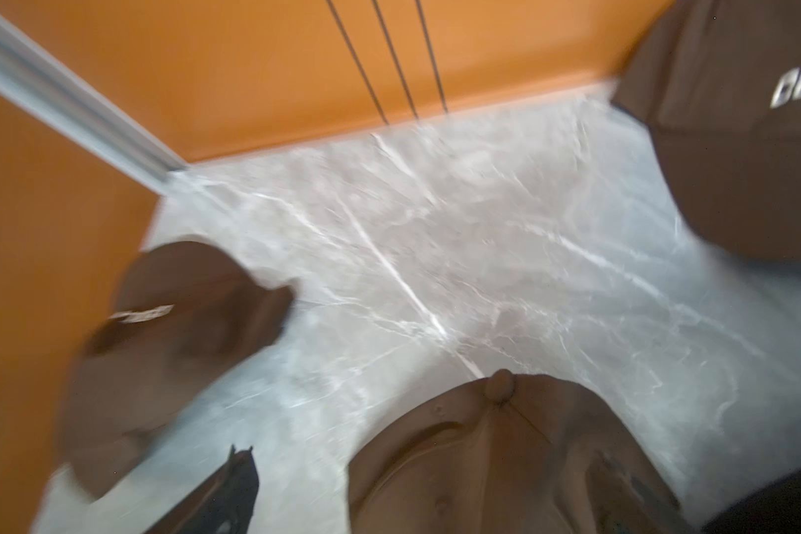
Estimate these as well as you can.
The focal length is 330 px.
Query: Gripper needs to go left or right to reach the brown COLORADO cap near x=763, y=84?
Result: right
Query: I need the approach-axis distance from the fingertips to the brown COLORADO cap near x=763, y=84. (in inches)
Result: 7.6 inches
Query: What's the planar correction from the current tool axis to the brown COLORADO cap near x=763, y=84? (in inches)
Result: right: 8.9 inches, up: 3.8 inches
